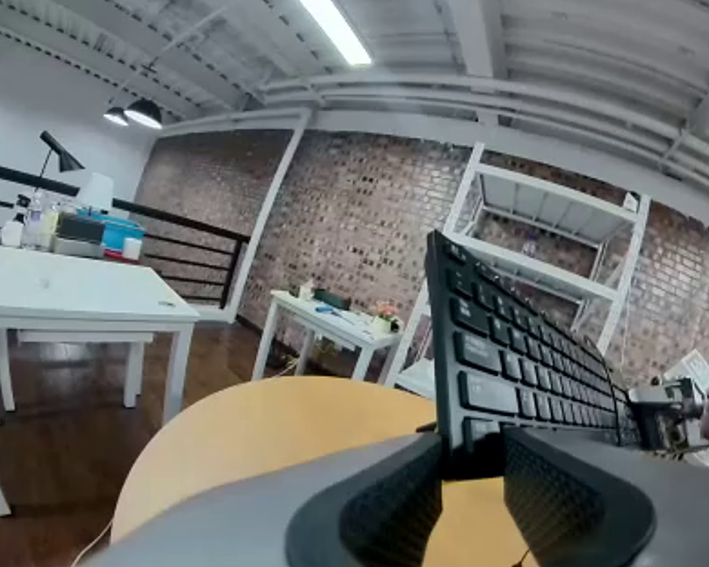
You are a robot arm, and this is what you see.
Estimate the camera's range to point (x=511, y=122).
The camera is 81.6 in from point (x=511, y=122).
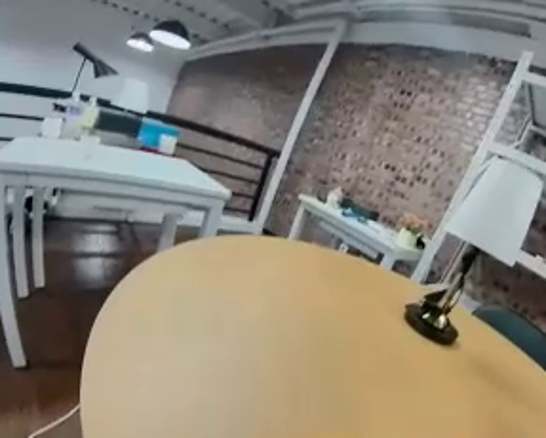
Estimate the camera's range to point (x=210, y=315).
The camera is 15.8 in from point (x=210, y=315).
